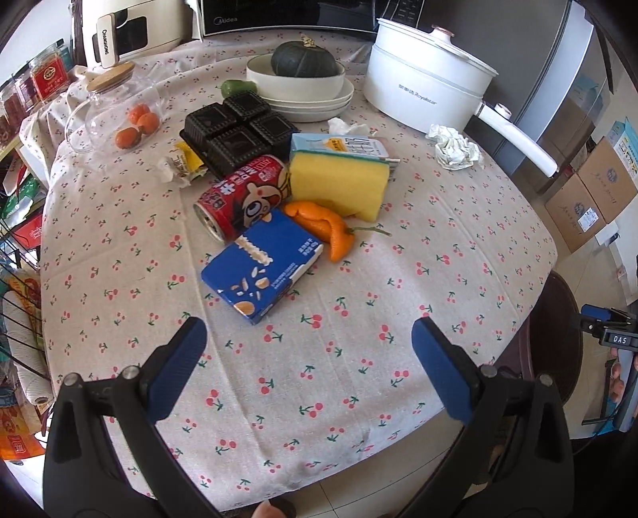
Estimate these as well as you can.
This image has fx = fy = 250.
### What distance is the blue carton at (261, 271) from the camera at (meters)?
0.191

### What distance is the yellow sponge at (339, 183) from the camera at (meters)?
0.206

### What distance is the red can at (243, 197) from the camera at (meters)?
0.196

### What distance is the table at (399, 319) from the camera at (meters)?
0.204

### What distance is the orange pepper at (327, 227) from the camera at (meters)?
0.216

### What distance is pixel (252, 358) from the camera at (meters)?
0.178

